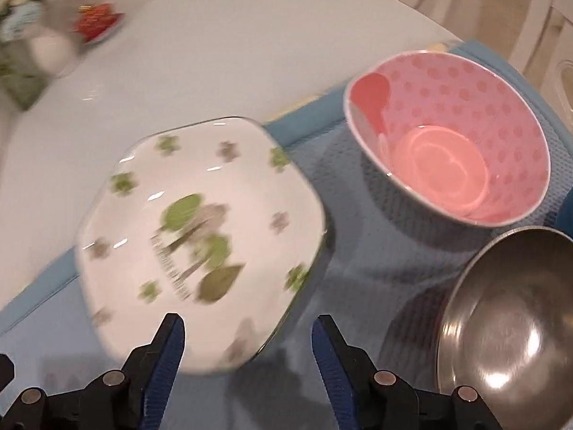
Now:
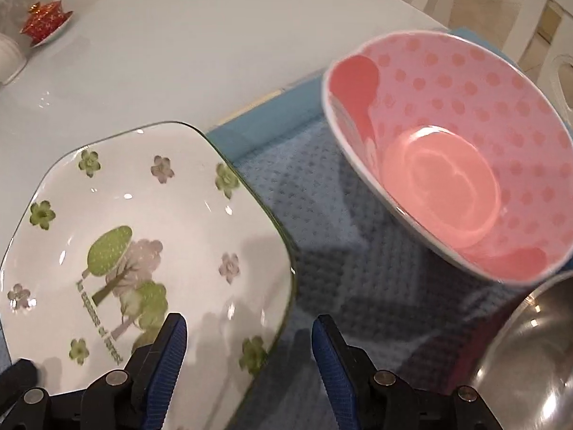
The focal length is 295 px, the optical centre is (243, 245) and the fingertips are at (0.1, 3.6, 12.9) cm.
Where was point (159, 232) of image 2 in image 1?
[225, 198]
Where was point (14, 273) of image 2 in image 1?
[95, 231]
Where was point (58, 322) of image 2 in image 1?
[134, 268]
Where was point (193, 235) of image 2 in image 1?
[252, 200]
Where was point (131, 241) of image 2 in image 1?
[202, 205]
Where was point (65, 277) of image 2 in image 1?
[141, 234]
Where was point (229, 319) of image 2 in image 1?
[277, 258]
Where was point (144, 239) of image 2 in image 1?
[214, 203]
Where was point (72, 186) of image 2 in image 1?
[150, 163]
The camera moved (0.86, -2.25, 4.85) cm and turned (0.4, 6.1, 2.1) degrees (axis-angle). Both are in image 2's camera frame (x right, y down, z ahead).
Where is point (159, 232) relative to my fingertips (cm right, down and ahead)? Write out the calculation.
In image 1: (225, 198)
Lens distortion: small
Without the rotation = (225, 198) rotated by (-0.4, -6.1, -2.1) degrees = (191, 201)
Shift in x = 191 - 159 = 32 px
Pixels from centre = 191 - 243 = -52 px
Depth = (focal length * move right - pixels from centre * move ahead) / shift = (295 * 0.86 - (-52) * 4.85) / 32 = (253.7 - (-252.2)) / 32 = 505.9 / 32 = 15.8 cm
Right of the camera ~ -4.7 cm
Down from the camera ~ -0.7 cm
Offset = (right, down, depth) - fingertips = (-4.7, -0.7, 15.8) - (0.1, 3.6, 12.9) = (-4.8, -4.3, 2.9) cm
Would closing now pinch that exact spot? no
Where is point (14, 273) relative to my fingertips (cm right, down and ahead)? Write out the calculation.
In image 1: (95, 231)
Lens distortion: too large to triangulate
Depth ~ 14.4 cm
Right of the camera ~ -14.4 cm
Down from the camera ~ 1.8 cm
Offset = (right, down, depth) - fingertips = (-14.4, 1.8, 14.4) - (0.1, 3.6, 12.9) = (-14.5, -1.8, 1.5) cm
Would closing now pinch that exact spot? no
